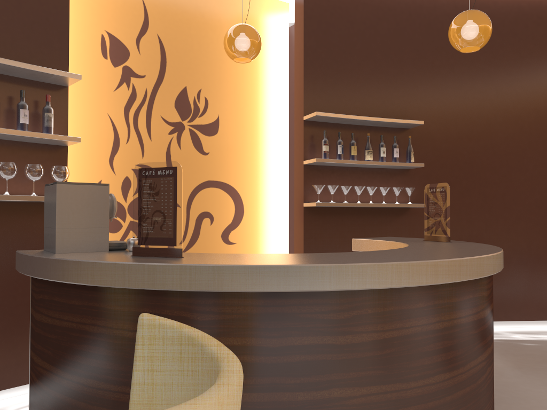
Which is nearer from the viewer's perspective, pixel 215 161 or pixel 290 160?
pixel 215 161

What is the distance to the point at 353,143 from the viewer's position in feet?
15.7

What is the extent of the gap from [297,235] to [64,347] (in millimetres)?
3028

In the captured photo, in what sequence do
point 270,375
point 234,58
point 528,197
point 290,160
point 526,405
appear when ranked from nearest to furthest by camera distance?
point 270,375 → point 526,405 → point 234,58 → point 528,197 → point 290,160

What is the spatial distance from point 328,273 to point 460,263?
65cm

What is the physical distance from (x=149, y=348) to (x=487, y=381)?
1841mm

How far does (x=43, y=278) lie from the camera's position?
206 centimetres

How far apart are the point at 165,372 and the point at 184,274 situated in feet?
1.94

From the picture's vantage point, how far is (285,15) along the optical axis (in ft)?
18.3

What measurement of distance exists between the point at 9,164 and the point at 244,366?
7.38ft

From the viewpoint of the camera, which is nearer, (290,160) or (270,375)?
(270,375)

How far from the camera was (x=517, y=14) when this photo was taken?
5.43m

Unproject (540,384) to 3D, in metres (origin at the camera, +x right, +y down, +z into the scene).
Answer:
(2.04, 1.37, 3.62)

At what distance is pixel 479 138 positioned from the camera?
17.5 feet

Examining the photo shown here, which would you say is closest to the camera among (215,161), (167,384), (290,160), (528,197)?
(167,384)

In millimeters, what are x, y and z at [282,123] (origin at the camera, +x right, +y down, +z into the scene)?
(109, -949, 5520)

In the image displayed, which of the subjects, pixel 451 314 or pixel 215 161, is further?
pixel 215 161

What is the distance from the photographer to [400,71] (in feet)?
16.9

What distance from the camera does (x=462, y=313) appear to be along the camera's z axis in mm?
2118

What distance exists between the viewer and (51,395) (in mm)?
2101

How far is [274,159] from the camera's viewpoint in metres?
5.44

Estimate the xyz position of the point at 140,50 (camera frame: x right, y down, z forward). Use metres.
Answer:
(-1.30, -1.51, 4.63)

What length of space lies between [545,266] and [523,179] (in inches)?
40.1
